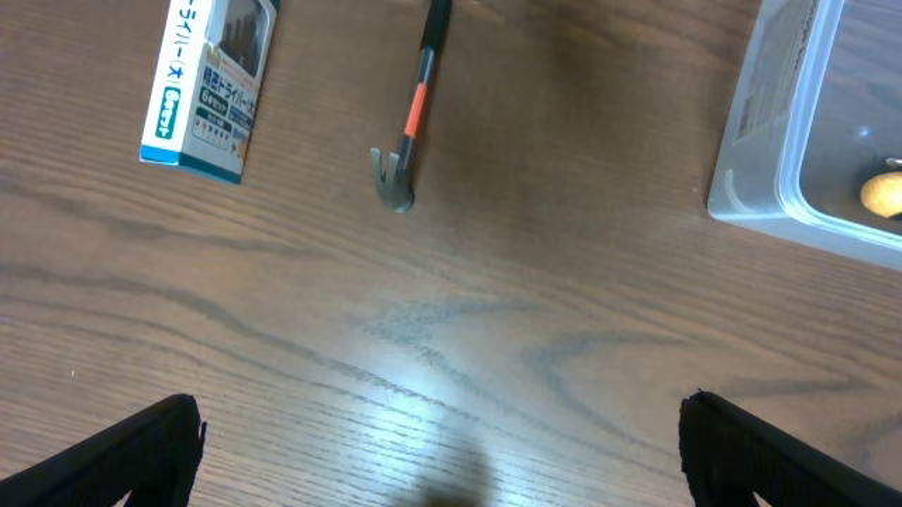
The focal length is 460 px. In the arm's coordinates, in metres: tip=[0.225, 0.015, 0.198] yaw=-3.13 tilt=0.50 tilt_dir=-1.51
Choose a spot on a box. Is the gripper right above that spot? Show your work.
Box: pixel (217, 35)
Spot straight below the gripper: (461, 318)
Error right in the picture ~ -0.134 m
Error up in the picture ~ 0.160 m
Picture right, in the arm's axes = (cos(yaw), sin(yaw)) = (cos(-3.13), sin(-3.13)) = (-1.000, -0.012)
Picture up, in the arm's axes = (-sin(yaw), cos(yaw)) = (0.012, -1.000)
Move = error right * picture right + error up * picture up = -0.134 * (-1.000, -0.012) + 0.160 * (0.012, -1.000) = (0.136, -0.158) m
Target = tip + move = (0.225, 0.015) + (0.136, -0.158) = (0.361, -0.143) m
Distance to move = sqrt(0.136**2 + (-0.158)**2) = 0.208 m
Lined up (within 0.02 m)? 0.208 >= 0.02, so no
